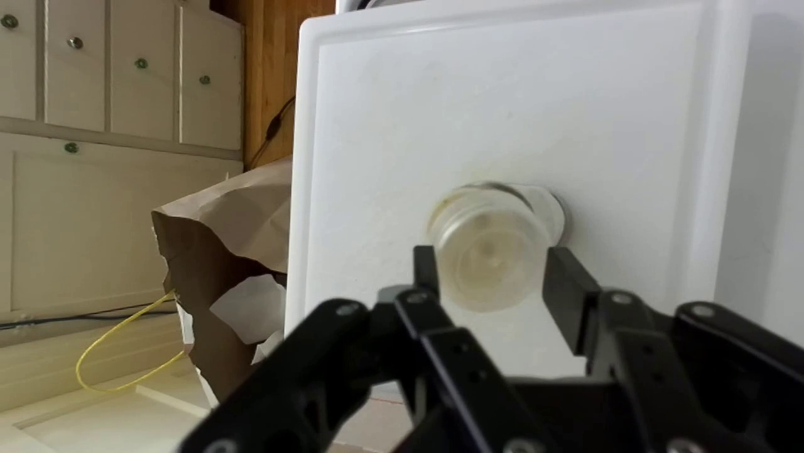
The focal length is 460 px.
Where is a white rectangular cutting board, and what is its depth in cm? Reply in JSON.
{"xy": [570, 96], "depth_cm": 26.2}
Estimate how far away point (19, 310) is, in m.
1.193
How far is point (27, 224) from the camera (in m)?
1.197
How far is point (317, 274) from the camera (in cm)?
35.7
